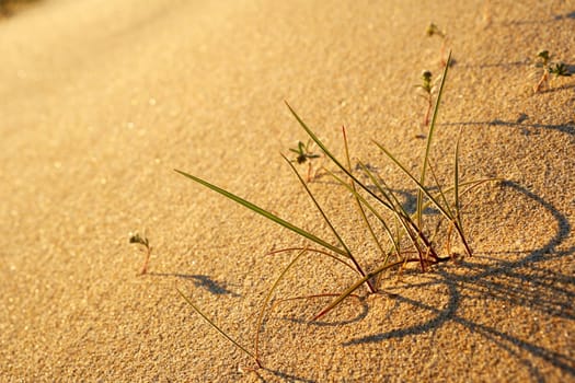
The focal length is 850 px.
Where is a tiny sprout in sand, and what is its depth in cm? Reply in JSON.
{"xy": [426, 94], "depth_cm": 70.4}
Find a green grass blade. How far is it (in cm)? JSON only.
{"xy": [429, 139], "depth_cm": 52.9}
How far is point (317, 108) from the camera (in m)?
0.749
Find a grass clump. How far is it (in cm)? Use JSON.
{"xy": [372, 216], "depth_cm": 61.5}
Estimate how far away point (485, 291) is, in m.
0.526
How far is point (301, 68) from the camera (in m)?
0.817
